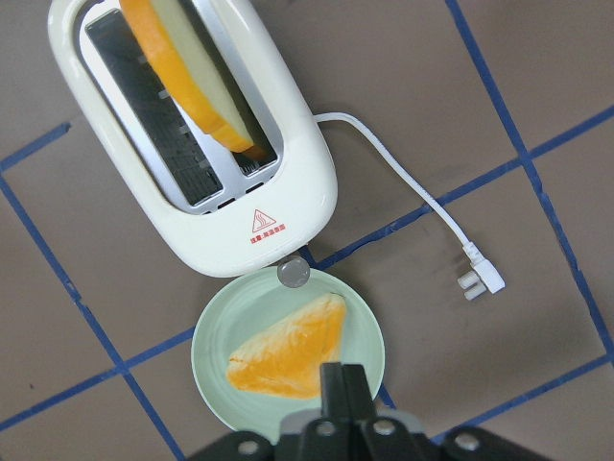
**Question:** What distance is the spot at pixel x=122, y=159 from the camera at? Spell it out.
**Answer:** two hundred ninety-three millimetres

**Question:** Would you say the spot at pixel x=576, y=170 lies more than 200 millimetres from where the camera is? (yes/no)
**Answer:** yes

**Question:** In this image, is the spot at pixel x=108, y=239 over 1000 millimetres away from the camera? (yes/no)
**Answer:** no

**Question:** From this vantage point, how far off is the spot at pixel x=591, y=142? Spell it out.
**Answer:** four hundred forty-one millimetres

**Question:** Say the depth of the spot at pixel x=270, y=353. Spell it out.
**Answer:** four hundred thirty-four millimetres

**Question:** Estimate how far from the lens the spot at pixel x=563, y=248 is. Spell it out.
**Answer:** four hundred sixty millimetres

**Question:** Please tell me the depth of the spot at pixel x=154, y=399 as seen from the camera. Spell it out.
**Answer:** four hundred ninety-six millimetres

